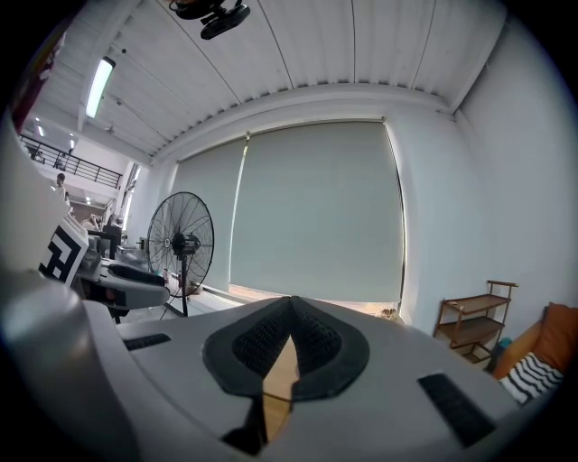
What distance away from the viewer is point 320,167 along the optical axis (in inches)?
52.12

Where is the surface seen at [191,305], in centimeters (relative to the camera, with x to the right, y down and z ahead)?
(-121.2, 92.0, 131.1)

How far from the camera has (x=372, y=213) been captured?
113.2 cm

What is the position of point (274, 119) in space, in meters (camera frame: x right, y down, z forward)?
(-0.216, -1.417, 1.463)

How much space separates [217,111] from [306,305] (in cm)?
261.2

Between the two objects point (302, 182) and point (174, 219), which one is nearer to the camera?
point (174, 219)

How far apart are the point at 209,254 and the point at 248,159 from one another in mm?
1337

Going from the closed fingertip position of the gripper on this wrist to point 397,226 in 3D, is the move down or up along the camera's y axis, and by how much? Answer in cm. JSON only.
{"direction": "up", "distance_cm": 7.9}

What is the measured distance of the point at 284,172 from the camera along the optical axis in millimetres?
1425

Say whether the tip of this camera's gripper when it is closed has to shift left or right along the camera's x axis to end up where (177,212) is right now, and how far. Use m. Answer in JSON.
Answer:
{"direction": "left", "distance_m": 0.862}

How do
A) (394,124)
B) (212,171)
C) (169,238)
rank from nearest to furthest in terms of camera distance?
(169,238) → (394,124) → (212,171)

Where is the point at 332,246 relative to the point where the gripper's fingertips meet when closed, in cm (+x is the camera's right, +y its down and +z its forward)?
(38.1, 10.0, 107.9)

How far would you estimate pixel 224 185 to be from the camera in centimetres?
164.7

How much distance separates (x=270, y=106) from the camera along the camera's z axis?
1.357 metres

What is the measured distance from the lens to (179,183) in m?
2.018

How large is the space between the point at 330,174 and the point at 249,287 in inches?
56.24

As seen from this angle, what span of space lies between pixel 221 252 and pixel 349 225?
1.429 m

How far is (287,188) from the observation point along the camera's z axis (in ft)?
4.539

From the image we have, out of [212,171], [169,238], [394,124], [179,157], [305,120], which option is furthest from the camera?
[179,157]

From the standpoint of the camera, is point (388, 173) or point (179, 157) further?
point (179, 157)

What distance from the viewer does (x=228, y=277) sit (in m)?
1.442

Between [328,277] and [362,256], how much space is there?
0.355 meters

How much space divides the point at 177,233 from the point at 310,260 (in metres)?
1.118

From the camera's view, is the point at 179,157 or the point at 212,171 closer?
the point at 212,171

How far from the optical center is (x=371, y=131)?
1227 mm

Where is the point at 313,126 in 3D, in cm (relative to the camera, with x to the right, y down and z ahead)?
(28.0, -126.2, 142.4)

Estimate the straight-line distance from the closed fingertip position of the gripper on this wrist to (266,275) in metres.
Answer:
1.291
